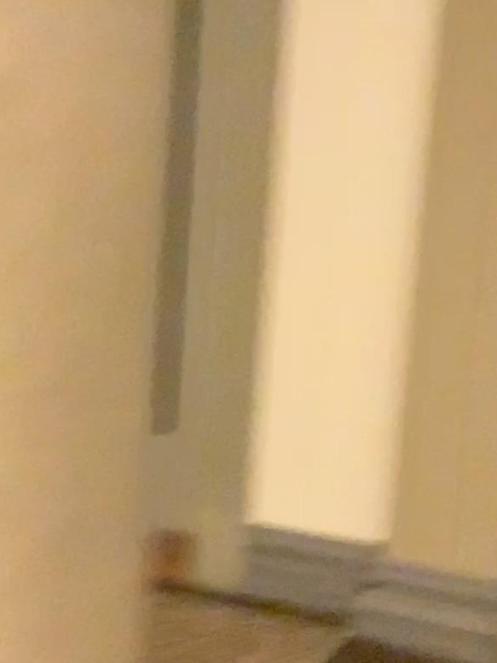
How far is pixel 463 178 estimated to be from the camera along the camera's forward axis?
3.77 m

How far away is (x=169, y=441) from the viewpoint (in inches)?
172

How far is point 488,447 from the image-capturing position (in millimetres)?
3873

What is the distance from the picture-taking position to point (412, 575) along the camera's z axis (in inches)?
156

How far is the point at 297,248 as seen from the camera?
4093mm

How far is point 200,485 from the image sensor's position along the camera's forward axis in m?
4.29

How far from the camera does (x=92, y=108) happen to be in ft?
5.17

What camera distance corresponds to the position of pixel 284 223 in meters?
4.09
